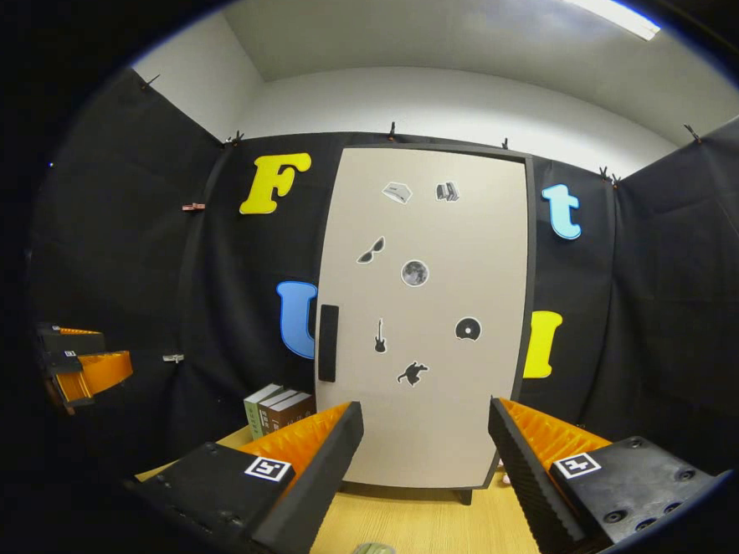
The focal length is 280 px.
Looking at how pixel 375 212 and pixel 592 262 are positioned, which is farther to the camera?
pixel 592 262

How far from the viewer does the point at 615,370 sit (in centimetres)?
67.6

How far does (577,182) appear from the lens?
887mm

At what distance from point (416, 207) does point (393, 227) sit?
0.183ft

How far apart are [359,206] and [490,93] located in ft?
4.207

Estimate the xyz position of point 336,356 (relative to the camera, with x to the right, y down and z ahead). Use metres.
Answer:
(-0.063, 0.158, 0.454)

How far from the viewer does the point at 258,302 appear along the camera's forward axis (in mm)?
929

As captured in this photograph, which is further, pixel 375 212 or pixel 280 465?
pixel 375 212

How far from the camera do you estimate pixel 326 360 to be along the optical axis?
45.4cm

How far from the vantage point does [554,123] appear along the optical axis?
94.5cm

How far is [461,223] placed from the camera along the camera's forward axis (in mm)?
432

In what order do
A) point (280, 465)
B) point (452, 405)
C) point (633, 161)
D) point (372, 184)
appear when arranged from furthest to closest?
point (633, 161) > point (372, 184) > point (452, 405) > point (280, 465)

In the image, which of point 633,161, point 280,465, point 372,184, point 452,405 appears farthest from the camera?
point 633,161

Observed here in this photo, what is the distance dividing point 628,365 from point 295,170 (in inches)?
62.53

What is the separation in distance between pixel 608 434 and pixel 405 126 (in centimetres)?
177.7

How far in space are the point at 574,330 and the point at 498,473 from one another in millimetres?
703

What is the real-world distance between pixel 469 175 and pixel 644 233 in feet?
2.954

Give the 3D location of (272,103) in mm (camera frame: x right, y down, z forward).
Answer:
(-558, -998, 1052)

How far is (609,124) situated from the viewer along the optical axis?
0.877m

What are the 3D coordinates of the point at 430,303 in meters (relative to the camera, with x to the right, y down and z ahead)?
(0.099, 0.049, 0.430)

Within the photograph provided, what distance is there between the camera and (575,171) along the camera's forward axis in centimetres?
89.4

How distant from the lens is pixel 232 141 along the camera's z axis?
992mm

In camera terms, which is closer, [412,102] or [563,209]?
[563,209]
